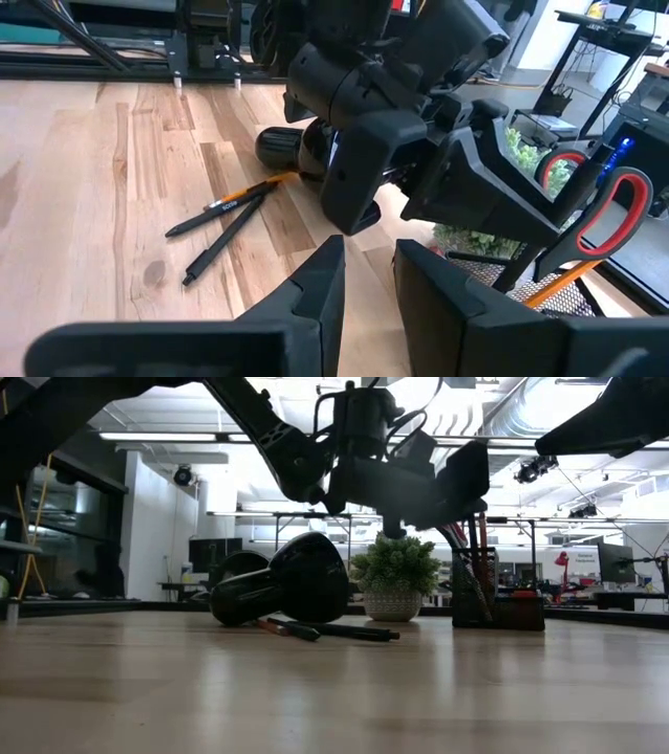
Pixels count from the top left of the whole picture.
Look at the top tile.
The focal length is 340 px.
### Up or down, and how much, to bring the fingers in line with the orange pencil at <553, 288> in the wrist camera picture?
9.2 cm down

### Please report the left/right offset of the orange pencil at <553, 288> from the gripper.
13.8 cm right

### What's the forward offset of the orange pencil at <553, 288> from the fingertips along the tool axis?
About 10.1 cm

